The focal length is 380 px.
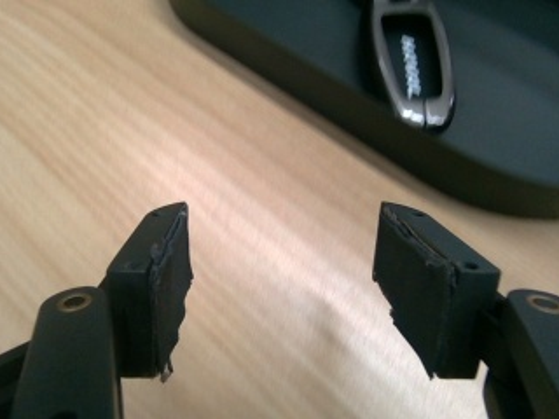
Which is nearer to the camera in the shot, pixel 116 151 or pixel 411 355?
pixel 411 355

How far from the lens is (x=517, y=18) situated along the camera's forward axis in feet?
0.725

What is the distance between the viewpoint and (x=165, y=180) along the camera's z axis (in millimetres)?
175

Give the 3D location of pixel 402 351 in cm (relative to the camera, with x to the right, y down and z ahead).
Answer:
(4.6, 5.3, 14.5)

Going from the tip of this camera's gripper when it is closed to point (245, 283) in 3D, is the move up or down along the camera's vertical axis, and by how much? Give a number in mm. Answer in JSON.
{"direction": "down", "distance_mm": 24}

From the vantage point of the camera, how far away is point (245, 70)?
20.5 cm

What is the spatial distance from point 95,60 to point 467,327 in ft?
0.728

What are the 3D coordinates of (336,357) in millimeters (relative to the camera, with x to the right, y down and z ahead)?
(21, 55, 144)

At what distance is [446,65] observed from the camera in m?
0.186

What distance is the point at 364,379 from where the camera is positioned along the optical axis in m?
0.141

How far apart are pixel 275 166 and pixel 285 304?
2.53 inches

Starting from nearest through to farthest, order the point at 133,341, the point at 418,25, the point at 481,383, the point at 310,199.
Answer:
the point at 133,341 < the point at 481,383 < the point at 310,199 < the point at 418,25

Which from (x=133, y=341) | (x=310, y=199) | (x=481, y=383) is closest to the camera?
(x=133, y=341)

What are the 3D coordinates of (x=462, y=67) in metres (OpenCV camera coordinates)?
(0.095, -0.075, 0.206)

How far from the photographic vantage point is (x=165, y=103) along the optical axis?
19.5 cm

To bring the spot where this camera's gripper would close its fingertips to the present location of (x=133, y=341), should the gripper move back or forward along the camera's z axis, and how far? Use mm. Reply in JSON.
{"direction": "back", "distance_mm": 44}

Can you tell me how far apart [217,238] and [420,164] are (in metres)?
0.093

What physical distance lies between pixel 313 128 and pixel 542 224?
0.352ft

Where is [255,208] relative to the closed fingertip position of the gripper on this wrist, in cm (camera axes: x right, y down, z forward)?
(-1.1, -0.7, 5.7)

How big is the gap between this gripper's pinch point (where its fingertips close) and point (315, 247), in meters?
0.053

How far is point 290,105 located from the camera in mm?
195

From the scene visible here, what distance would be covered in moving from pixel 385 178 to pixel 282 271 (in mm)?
65

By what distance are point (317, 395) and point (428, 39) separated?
0.568ft

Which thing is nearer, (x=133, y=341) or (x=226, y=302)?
(x=133, y=341)

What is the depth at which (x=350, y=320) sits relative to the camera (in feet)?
0.493

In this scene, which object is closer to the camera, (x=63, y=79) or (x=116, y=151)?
(x=116, y=151)

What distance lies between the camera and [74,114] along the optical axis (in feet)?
0.627
